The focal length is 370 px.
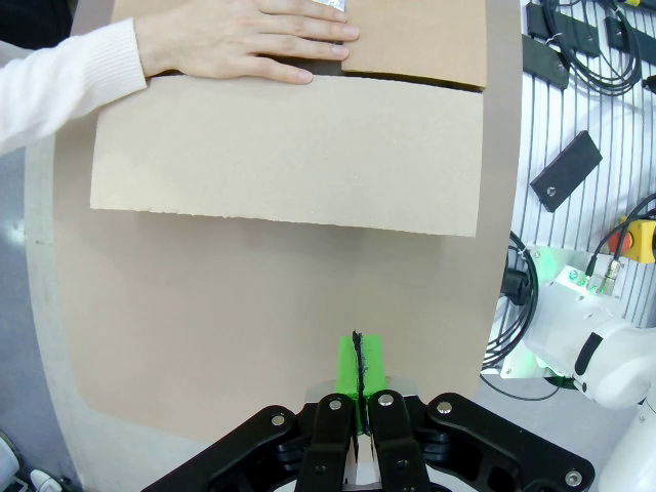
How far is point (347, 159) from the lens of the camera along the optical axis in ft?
0.926

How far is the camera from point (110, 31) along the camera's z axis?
230 millimetres

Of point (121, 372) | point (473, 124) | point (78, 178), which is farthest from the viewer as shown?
point (121, 372)

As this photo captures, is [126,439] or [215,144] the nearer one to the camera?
[215,144]

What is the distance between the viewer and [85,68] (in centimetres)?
23.1

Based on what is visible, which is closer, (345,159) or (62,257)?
(345,159)

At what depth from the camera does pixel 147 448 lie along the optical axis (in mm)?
1546

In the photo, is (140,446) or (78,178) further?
(140,446)

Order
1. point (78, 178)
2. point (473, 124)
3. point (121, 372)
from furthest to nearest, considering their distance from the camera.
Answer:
1. point (121, 372)
2. point (78, 178)
3. point (473, 124)

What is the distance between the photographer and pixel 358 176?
0.284m

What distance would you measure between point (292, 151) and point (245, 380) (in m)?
0.308

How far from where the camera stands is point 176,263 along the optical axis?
425 mm

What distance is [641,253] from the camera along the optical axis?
465mm

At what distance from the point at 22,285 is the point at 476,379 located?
6.492 feet

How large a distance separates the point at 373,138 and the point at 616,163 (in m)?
0.541

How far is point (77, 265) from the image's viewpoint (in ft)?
1.427

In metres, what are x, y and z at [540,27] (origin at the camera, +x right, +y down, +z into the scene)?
(0.356, -0.370, 0.462)

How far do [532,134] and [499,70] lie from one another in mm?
201

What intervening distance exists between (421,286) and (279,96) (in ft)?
0.857

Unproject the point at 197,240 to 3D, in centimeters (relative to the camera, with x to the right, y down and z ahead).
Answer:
(-15.0, -1.2, 41.8)

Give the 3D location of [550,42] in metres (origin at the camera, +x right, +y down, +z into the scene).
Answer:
(0.377, -0.348, 0.471)

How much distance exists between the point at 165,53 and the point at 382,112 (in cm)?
18.2

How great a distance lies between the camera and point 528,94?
1.643ft
